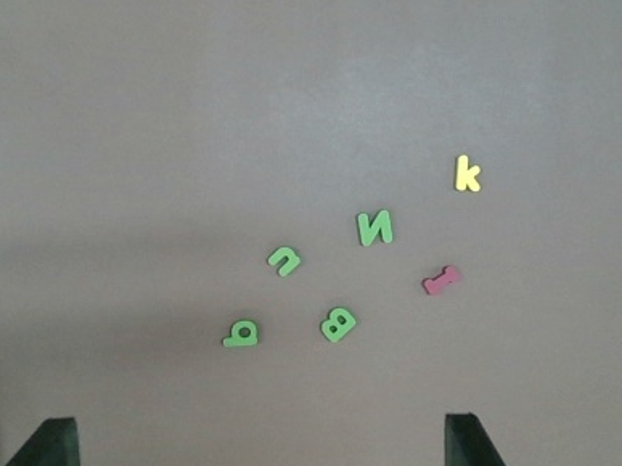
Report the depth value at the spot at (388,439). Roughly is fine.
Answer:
62 centimeters
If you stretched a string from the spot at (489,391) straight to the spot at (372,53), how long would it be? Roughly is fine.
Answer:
35 centimeters
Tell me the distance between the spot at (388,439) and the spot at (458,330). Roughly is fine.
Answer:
13 centimeters
